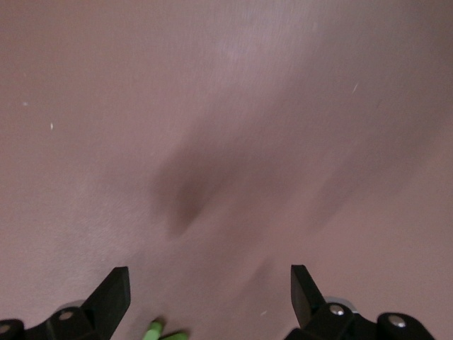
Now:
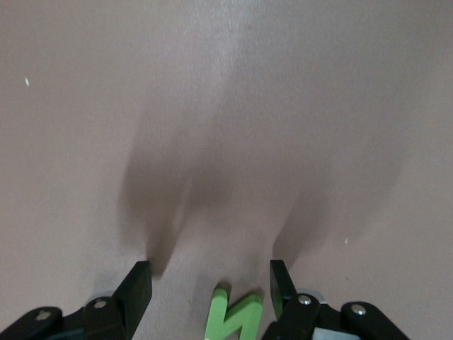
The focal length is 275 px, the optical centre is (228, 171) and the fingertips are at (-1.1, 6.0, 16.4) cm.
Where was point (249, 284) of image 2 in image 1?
[181, 324]
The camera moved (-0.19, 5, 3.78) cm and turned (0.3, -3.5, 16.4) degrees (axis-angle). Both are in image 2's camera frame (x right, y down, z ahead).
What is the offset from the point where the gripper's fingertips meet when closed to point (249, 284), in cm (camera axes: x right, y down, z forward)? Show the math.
In image 1: (181, 324)
Lens distortion: small
With the camera's turn undone = (181, 324) rotated by (-0.3, 3.5, -16.4) degrees = (243, 330)
Parallax in y = 330 - 284 = 46 px
Pixels from centre = 330 - 171 = 159 px
Depth = (focal length * move down - pixels from centre * move ahead) / parallax = (275 * 5 - 159 * 3.78) / 46 = (1375 - 601.02) / 46 = 773.98 / 46 = 16.8 cm
Right of the camera = (x - centre x) * depth / focal length = (249 - 228) * 16.8 / 275 = 1.3 cm
Down from the camera = (y - centre y) * depth / focal length = (284 - 171) * 16.8 / 275 = 6.9 cm
Offset = (right, down, depth) - fingertips = (1.3, 6.9, 16.8) - (-1.1, 6.0, 16.4) = (2.4, 0.9, 0.4) cm
Between the fingers? maybe
